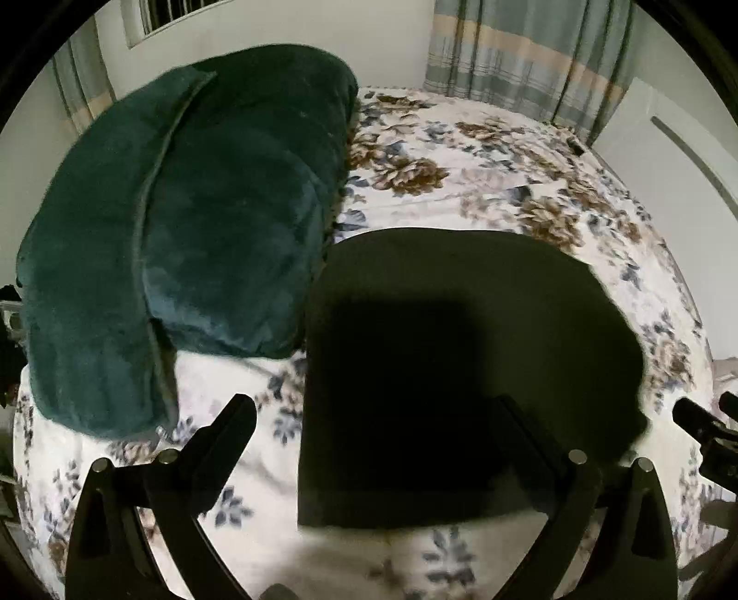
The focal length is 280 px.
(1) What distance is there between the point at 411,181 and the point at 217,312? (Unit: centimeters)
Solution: ~36.4cm.
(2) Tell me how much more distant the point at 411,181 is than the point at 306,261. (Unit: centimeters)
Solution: ~13.7cm.
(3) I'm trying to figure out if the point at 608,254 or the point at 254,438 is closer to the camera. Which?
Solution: The point at 254,438.
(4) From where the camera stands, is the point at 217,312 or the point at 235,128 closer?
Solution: The point at 217,312.
